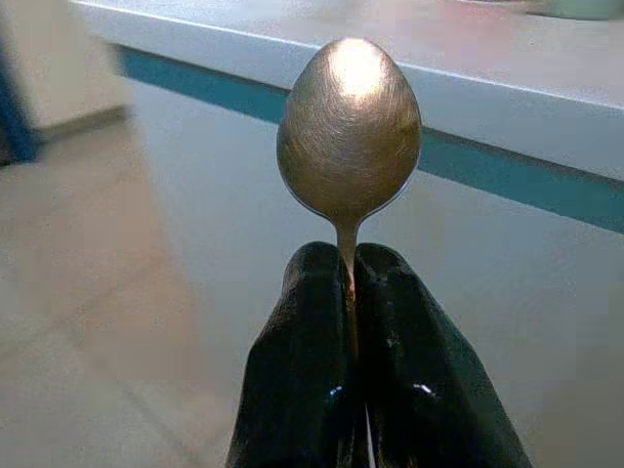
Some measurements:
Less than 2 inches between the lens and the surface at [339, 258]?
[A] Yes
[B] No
B
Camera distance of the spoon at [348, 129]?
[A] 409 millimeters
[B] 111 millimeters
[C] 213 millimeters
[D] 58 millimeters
B
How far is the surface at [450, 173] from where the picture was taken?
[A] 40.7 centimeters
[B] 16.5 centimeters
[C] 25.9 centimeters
C
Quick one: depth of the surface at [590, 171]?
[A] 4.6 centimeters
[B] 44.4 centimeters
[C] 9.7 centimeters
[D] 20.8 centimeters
D
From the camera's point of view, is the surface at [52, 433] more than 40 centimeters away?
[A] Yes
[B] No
A
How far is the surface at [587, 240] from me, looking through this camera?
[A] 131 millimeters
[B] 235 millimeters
B
